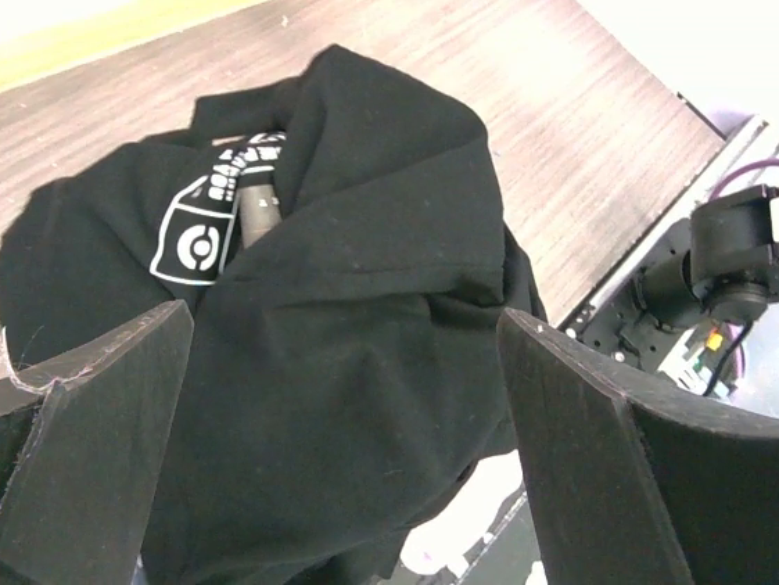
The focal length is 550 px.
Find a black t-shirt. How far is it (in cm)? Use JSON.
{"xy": [343, 398], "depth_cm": 21.3}
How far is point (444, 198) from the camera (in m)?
0.231
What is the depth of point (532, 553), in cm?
40.4
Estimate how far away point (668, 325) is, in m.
0.487
